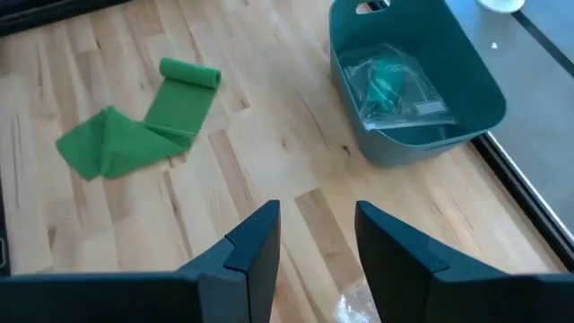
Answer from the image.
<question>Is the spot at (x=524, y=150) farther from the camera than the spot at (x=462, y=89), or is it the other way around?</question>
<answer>the spot at (x=524, y=150)</answer>
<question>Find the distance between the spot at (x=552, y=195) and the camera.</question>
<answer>about 50.6 inches</answer>
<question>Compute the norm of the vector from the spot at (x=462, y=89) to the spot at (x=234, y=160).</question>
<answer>about 14.7 inches</answer>
